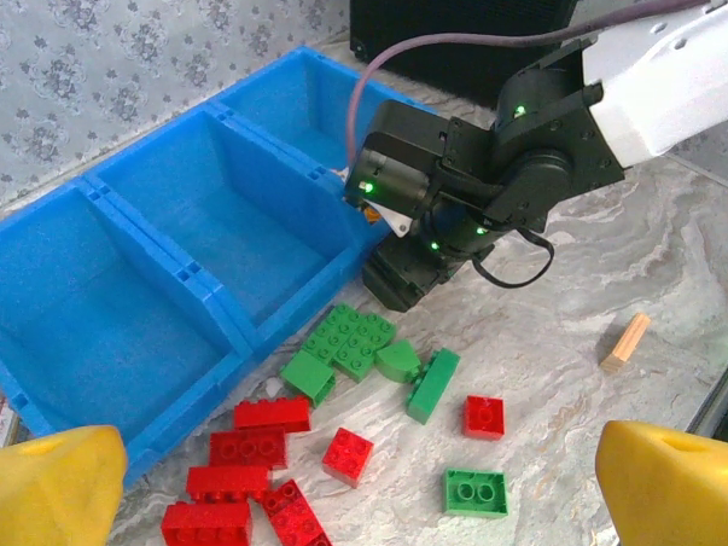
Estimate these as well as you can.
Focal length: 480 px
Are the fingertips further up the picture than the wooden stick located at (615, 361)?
no
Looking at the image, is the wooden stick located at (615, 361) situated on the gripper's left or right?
right
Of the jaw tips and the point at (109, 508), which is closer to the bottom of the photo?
the point at (109, 508)
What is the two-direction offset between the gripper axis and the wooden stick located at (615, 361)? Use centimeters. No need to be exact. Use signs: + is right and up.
24, -19
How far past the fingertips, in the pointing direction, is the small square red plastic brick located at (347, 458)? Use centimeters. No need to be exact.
21
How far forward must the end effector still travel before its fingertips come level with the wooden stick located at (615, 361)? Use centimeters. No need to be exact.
30
